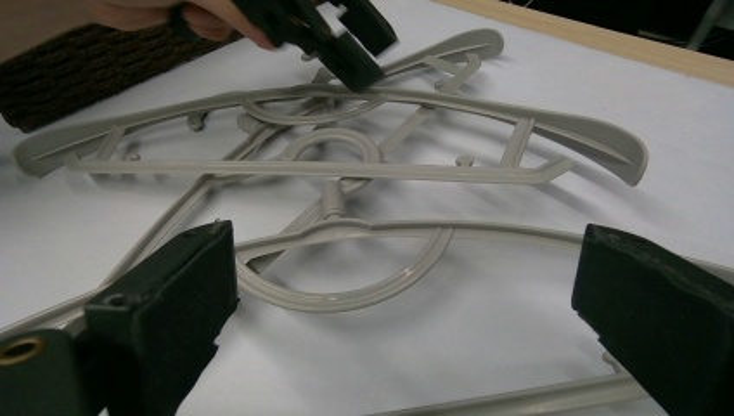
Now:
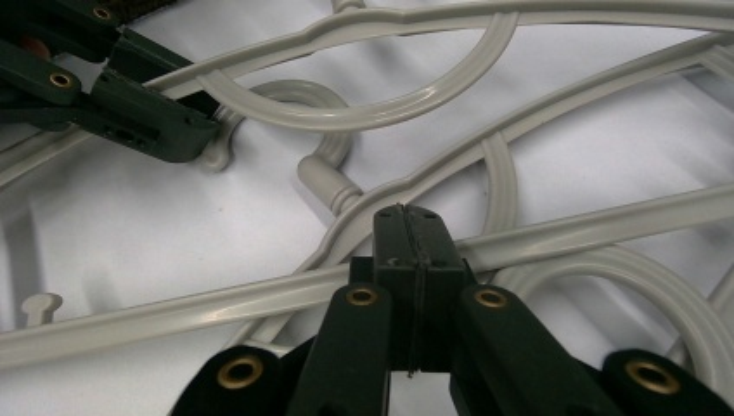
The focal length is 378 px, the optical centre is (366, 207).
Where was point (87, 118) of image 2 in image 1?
moved
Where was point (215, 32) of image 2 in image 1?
[191, 80]
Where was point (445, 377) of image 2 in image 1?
[304, 183]
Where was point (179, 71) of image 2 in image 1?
moved
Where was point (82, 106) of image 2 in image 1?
moved
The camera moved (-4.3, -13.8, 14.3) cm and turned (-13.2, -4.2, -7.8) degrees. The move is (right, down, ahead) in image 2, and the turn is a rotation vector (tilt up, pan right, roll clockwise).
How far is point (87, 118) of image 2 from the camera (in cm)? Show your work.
In image 1: it moved, so can't triangulate
Estimated depth ≈ 12.4 cm
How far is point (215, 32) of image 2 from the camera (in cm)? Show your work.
In image 1: (191, 80)
Lens distortion: small
With the camera's turn undone = (191, 80) rotated by (13.2, 4.2, 7.8) degrees = (231, -45)
Shift in y = -45 - 32 = -77 px
Pixels from centre = -45 - 207 = -252 px
Depth = (focal length * move down - pixels from centre * move ahead) / shift = (378 * (-13.8) - (-252) * 14.3) / (-77) = (-5216.4 - (-3603.6)) / (-77) = -1612.8 / (-77) = 20.9 cm
